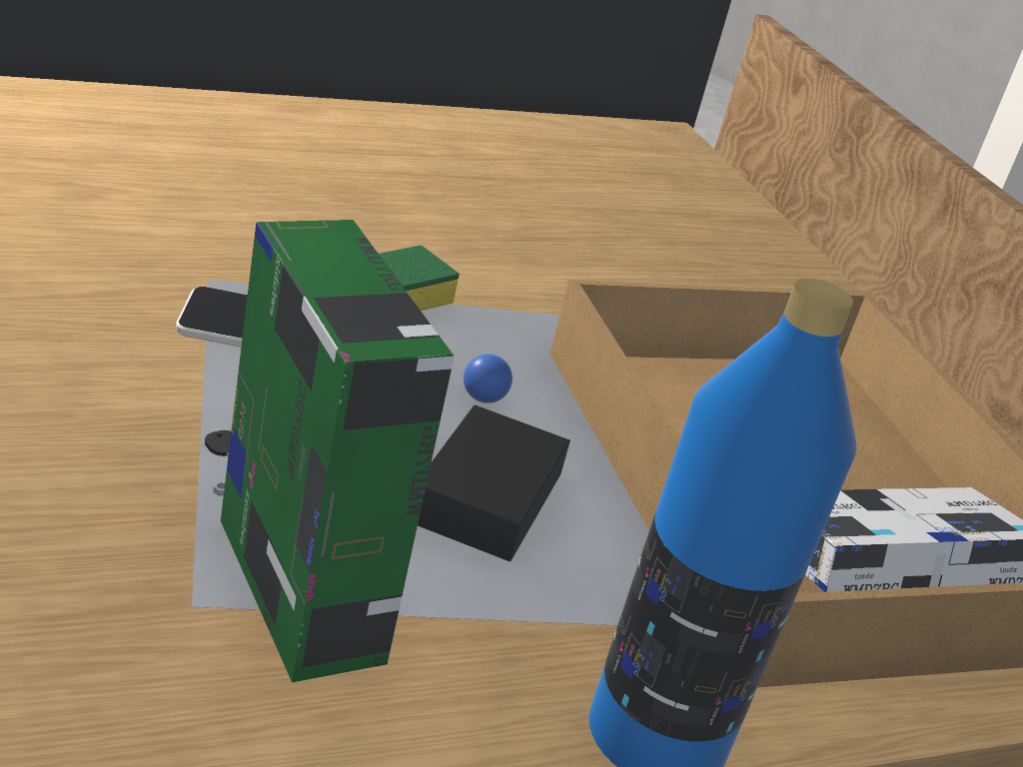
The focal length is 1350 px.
Please determine how far apart the box at (917,540) and point (236,316) are. (Unit: inches) A rough figure will do. Answer in JSON.
Answer: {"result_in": 22}
Quick one: point (398,133) or the box at (917,540), which is farther out from the camera? Answer in JSON.
Answer: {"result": "point (398,133)"}
How far into the scene is point (642,331), counting from the camera in inches? A rough figure will do. Answer in JSON.
Answer: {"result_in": 47}
closer one? point (631,737) / the ball at (488,378)
Answer in JSON.
Answer: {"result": "point (631,737)"}
Straight-line distance, the ball at (488,378) to point (936,670) in inches? A rough figure will do. Answer in JSON.
Answer: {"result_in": 16}
Which is more close to camera, point (745,463) or point (936,670)? Answer in JSON.
Answer: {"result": "point (745,463)"}
